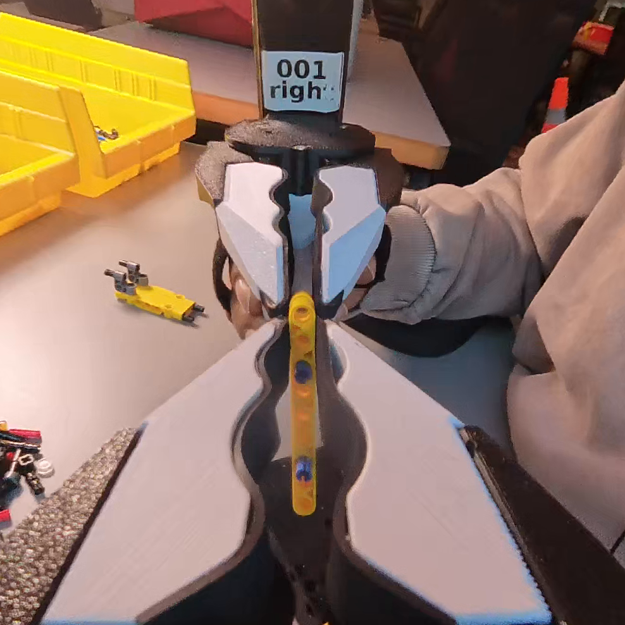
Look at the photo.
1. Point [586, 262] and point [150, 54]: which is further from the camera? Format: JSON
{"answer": "point [150, 54]"}
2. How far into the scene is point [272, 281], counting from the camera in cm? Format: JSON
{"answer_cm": 16.5}
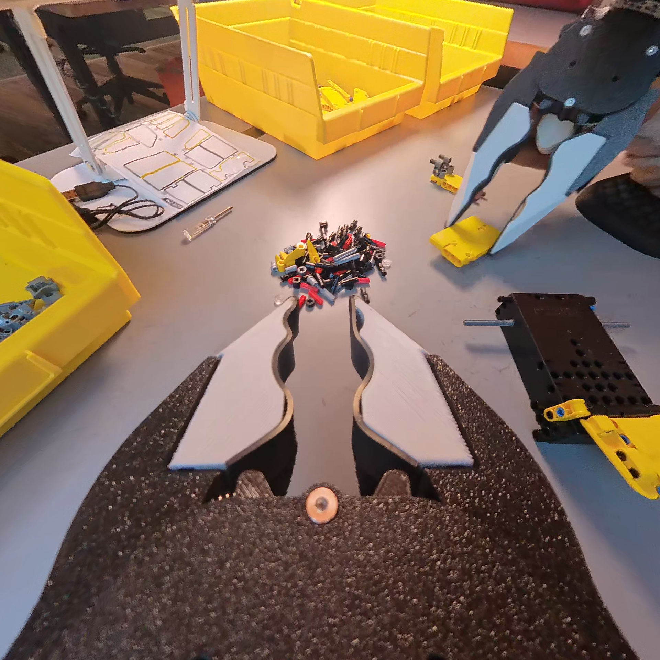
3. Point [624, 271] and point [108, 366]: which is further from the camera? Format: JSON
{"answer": "point [624, 271]"}
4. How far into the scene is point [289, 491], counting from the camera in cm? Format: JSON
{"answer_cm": 15.6}
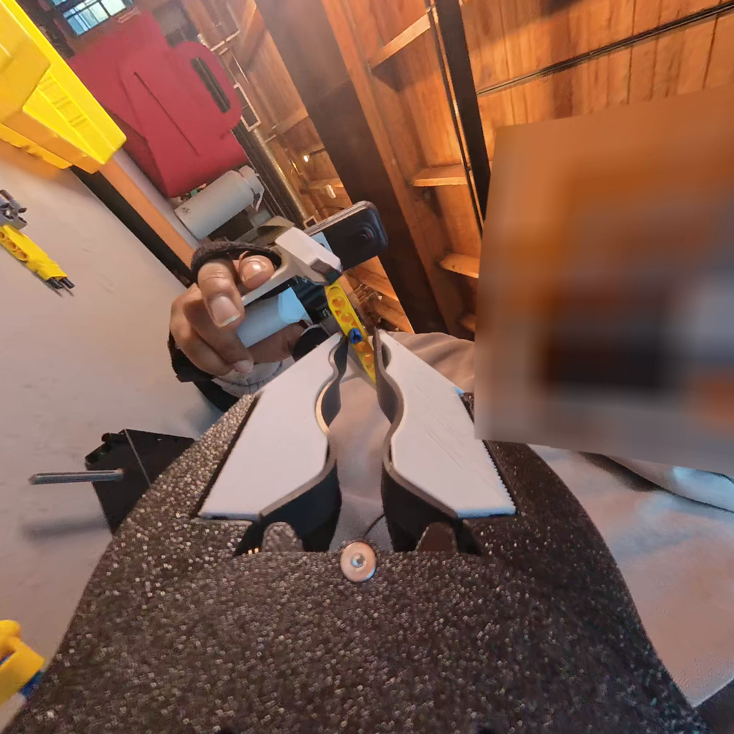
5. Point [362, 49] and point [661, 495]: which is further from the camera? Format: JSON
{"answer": "point [362, 49]"}
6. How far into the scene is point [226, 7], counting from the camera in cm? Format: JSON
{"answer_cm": 459.0}
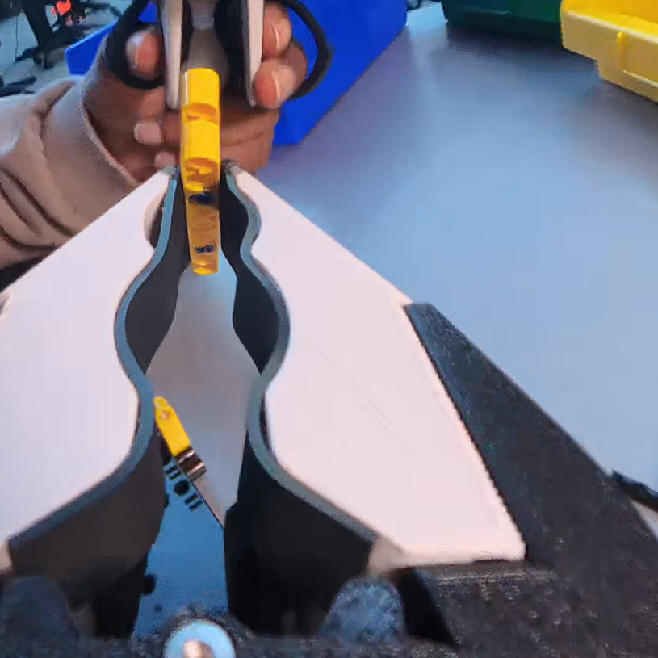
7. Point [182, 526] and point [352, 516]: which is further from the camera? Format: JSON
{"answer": "point [182, 526]"}
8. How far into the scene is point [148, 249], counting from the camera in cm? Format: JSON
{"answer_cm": 10.2}
